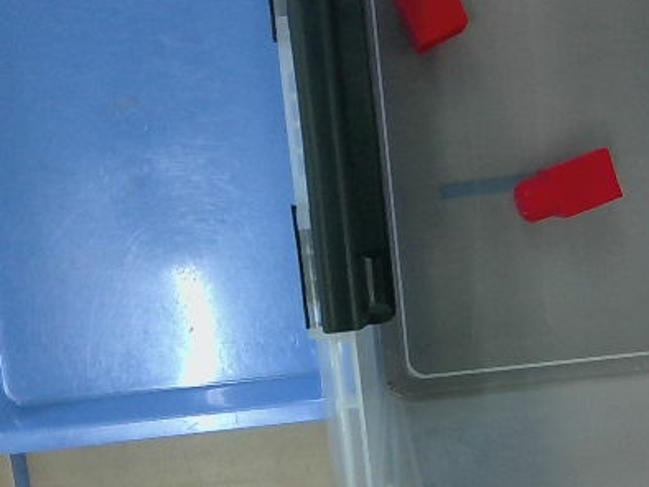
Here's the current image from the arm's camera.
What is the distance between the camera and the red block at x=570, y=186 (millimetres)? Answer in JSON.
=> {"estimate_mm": 447}
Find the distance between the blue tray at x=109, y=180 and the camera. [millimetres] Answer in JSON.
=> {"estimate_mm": 478}
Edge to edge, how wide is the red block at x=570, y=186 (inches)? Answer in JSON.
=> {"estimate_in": 1.2}
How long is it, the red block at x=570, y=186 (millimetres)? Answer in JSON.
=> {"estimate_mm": 59}
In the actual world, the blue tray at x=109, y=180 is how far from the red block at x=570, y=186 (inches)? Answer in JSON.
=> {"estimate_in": 11.1}
